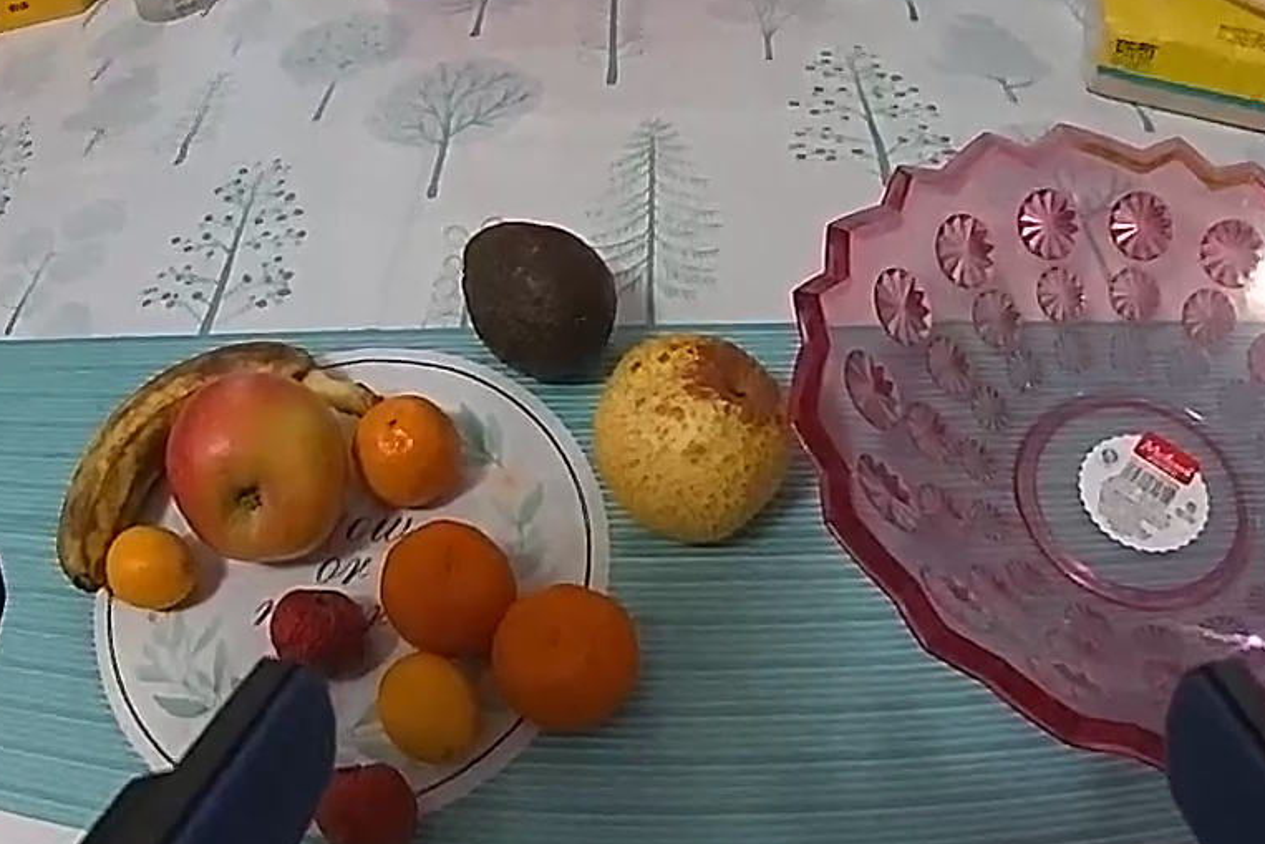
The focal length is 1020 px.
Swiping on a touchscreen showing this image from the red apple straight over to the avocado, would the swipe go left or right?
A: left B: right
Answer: B: right
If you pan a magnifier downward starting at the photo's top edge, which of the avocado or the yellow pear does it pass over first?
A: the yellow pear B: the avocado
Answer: B: the avocado
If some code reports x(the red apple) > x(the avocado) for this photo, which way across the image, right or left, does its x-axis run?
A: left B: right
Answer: A: left
